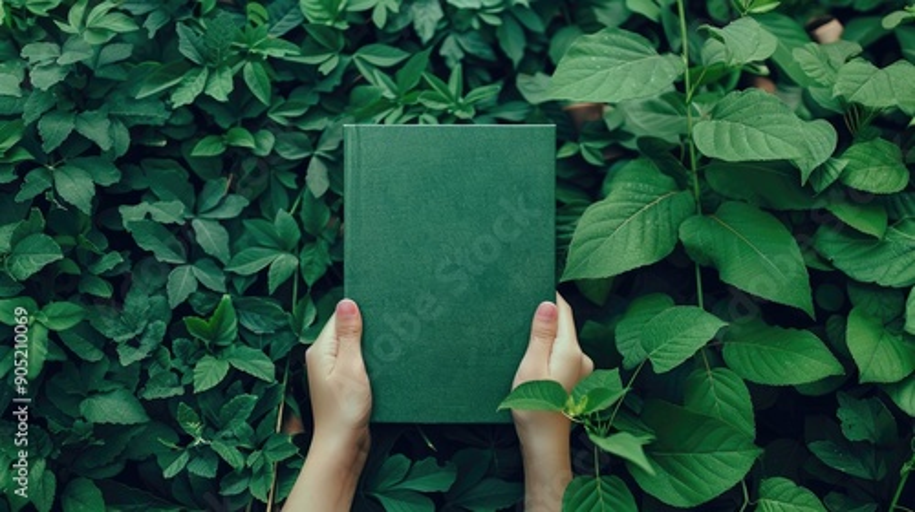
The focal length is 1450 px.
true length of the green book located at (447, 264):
8.7 in
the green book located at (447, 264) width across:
6.2 in
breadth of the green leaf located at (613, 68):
2.1 in
